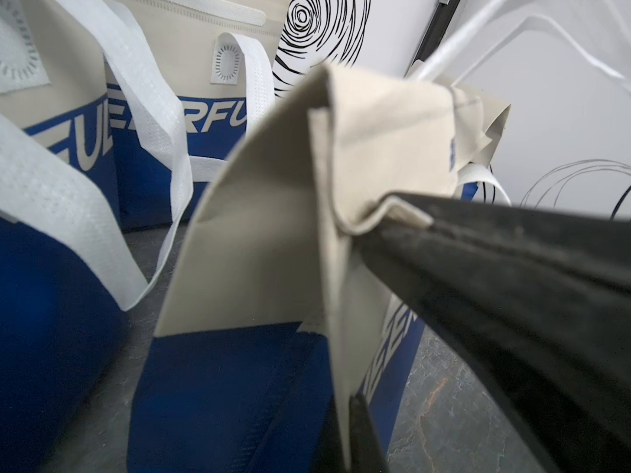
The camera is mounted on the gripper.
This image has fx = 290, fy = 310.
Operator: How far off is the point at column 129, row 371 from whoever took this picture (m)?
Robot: 0.251
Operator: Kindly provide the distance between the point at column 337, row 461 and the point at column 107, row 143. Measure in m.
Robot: 0.204
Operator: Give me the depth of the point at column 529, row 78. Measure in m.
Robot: 0.508
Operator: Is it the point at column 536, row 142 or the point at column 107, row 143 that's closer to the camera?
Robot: point at column 107, row 143
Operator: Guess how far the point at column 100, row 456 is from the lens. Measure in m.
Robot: 0.208
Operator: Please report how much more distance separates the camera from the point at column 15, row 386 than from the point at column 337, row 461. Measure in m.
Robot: 0.084
